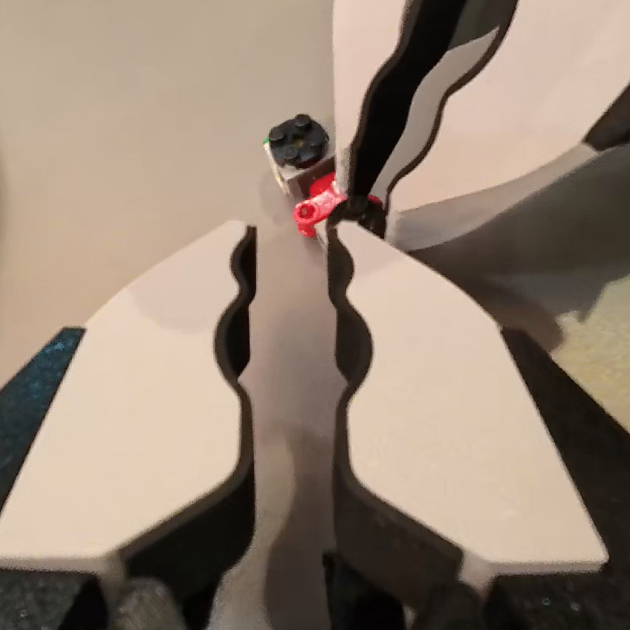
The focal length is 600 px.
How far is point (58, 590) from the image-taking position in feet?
0.202

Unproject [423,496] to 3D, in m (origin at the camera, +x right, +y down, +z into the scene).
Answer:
(0.012, 0.021, 0.072)

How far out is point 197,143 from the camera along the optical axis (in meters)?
0.190

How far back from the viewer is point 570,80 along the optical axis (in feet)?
0.310

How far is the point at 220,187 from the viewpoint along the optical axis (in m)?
0.183

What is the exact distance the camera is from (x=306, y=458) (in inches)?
5.97

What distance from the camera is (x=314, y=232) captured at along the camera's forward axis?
166mm

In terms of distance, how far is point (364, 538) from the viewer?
7.5cm

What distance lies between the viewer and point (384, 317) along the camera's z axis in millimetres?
99

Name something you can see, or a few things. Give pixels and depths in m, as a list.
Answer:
- small brick assembly (308, 175): 0.162 m
